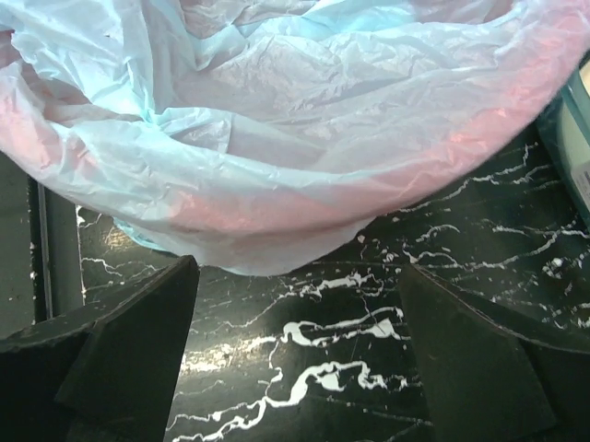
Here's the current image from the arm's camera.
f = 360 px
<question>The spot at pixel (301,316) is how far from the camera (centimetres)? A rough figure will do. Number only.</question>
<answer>31</answer>
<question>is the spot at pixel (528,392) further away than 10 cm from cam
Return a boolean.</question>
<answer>False</answer>
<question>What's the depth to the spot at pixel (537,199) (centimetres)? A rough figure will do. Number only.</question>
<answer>33</answer>
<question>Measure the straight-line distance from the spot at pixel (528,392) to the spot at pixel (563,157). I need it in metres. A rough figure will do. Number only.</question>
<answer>0.32</answer>
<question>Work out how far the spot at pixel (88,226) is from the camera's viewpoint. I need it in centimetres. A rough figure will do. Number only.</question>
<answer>34</answer>
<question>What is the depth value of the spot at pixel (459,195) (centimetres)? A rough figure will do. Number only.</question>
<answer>33</answer>
